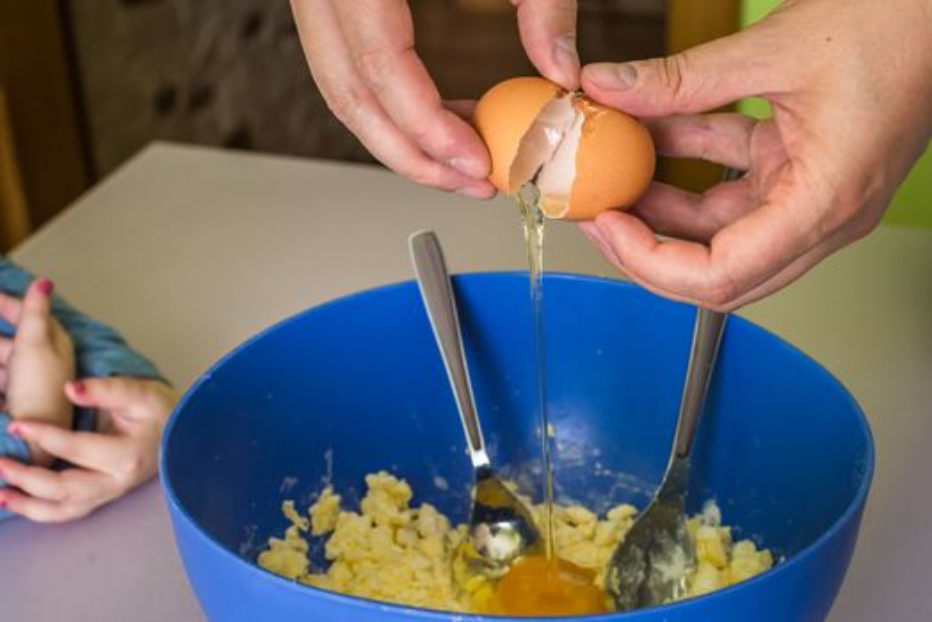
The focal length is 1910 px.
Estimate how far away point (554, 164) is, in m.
0.610
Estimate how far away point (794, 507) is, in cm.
61.6
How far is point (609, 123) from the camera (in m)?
0.608
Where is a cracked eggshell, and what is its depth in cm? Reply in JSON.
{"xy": [594, 157], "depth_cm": 60.5}
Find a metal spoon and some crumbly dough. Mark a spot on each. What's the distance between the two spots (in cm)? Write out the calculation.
Metal spoon: pixel (666, 518), depth ~ 63.2 cm
Crumbly dough: pixel (433, 542), depth ~ 66.7 cm
Difference across the image ~ 7.9 cm
Depth difference = 66.7 - 63.2 = 3.5 cm
Straight-line distance = sqrt(difference across the image**2 + depth difference**2) = sqrt(7.9**2 + 3.5**2) = 8.6 cm
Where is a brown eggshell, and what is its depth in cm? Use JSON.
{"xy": [609, 162], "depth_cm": 60.8}
